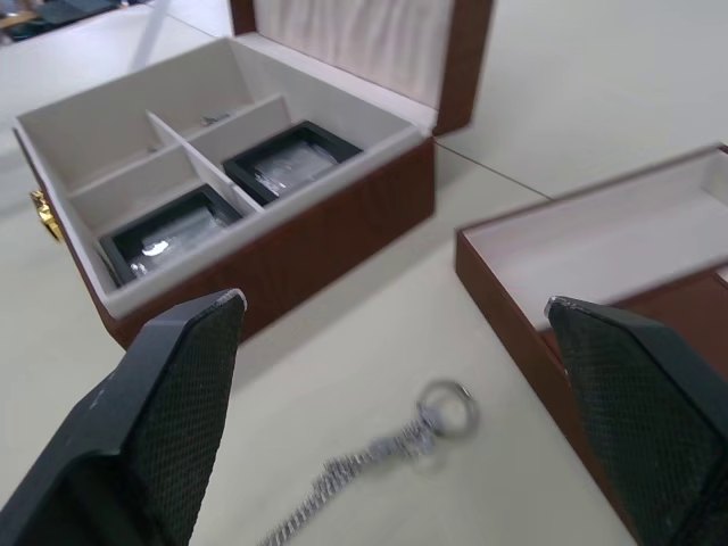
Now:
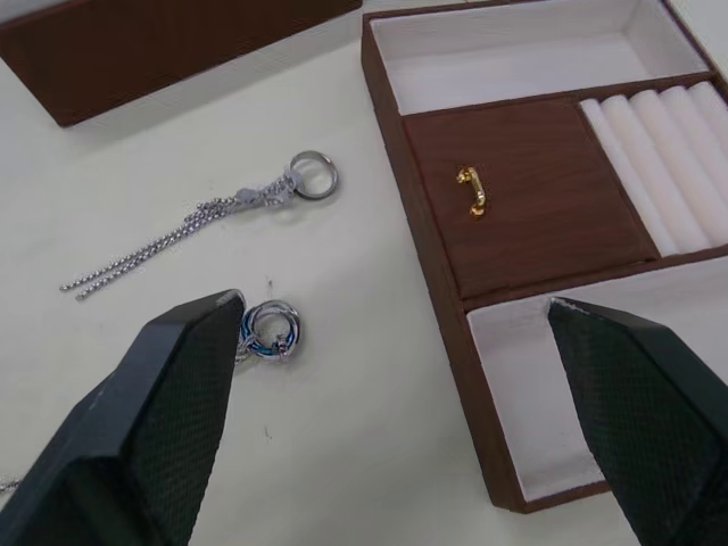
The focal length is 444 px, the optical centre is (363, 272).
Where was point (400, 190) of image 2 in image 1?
[549, 409]
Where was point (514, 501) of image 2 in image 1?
out of view
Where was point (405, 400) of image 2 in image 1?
out of view
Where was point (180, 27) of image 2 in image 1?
[281, 273]
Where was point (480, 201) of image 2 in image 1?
hidden
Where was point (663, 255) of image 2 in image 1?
out of view
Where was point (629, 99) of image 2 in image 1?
out of view
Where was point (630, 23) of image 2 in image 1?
[712, 183]
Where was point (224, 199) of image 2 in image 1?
[357, 455]
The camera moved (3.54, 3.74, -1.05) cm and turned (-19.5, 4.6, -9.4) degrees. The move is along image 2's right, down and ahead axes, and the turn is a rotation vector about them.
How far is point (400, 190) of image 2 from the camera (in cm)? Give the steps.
Same point in image 1: (549, 409)
Lens distortion: small
With the camera's turn undone = (549, 409) rotated by (19.5, -4.6, 9.4) degrees = (489, 276)
Shift in x = 489 - 400 = 89 px
Pixels from centre = 489 - 363 = 126 px
Depth = (focal length × move right - pixels from centre × move ahead) / shift = (444 × 3.54 - 126 × (-1.05)) / 89 = (1571.76 - (-132.3)) / 89 = 1704.06 / 89 = 19.1 cm
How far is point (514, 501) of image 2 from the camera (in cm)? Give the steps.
Same point in image 1: out of view, so can't triangulate
Estimated depth ≈ 12.7 cm
